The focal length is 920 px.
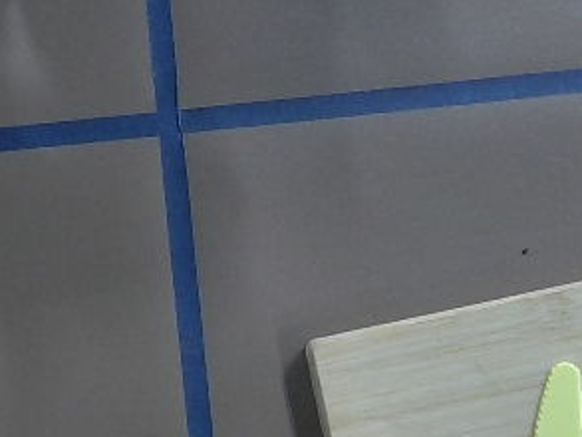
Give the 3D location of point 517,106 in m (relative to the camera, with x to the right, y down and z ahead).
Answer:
(0.092, -0.045, 0.391)

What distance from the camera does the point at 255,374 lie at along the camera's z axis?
0.364 meters

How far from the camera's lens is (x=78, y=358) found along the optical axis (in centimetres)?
36.0

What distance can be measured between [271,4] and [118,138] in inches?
3.29

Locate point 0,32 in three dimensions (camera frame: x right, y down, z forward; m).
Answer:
(-0.119, -0.076, 0.381)

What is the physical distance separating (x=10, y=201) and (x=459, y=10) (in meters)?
0.199

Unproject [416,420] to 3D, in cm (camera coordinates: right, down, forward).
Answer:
(4.8, 7.8, 35.4)

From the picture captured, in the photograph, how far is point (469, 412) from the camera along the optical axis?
0.356m

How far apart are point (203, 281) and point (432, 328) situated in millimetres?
92

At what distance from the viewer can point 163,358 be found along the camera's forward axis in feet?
1.188

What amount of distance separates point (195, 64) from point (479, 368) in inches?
6.56

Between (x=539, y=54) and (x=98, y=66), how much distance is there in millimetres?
180

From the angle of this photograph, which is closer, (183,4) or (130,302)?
(130,302)

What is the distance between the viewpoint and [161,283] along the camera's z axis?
14.47 inches

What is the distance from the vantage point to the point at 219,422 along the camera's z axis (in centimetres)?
35.9

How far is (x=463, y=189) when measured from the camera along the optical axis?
15.10 inches

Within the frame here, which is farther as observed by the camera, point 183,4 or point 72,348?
point 183,4

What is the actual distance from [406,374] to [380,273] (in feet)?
0.141

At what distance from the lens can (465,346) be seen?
361mm

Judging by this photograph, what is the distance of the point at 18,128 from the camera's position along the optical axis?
0.374 m
